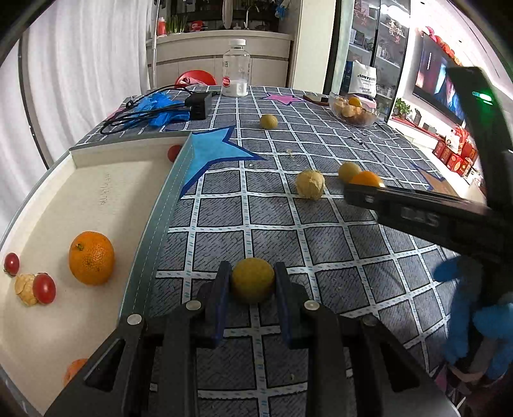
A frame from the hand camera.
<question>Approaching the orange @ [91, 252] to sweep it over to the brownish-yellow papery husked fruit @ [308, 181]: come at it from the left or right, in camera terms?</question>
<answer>left</answer>
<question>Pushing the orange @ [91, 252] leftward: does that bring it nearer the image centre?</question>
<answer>no</answer>
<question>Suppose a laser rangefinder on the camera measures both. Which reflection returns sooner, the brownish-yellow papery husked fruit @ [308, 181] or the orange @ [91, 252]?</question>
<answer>the orange</answer>
